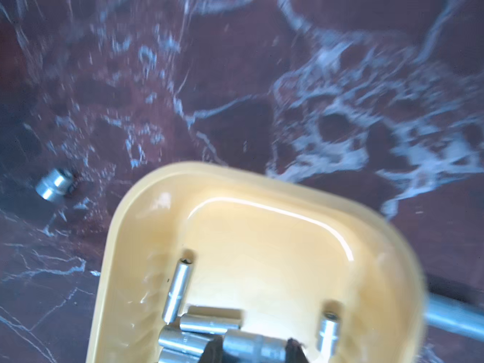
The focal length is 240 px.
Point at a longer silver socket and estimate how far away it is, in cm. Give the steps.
Pixel: (195, 324)
Edges: (180, 322), (239, 328)
Apparent size = √((239 − 180)² + (328 − 322)²) = 59 px
Physical size ≈ 4.7 cm
Distance from the camera = focal length × physical size ÷ apparent size = 240 × 4.7 ÷ 59 = 19.1 cm
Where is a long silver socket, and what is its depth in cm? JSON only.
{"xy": [183, 269], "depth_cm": 18.8}
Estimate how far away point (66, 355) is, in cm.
22.5
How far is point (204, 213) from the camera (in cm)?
19.1
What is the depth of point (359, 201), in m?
0.17
